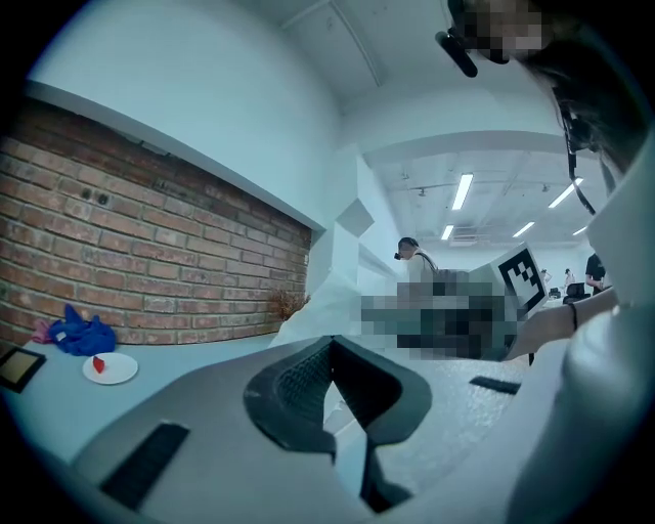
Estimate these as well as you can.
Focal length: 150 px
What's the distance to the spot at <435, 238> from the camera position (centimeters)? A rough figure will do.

Close to 457 cm.

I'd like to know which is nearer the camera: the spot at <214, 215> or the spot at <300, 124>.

the spot at <214, 215>

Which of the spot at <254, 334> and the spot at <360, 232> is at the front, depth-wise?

Closer: the spot at <254, 334>

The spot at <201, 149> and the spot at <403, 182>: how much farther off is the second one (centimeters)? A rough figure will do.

About 220 cm further away.

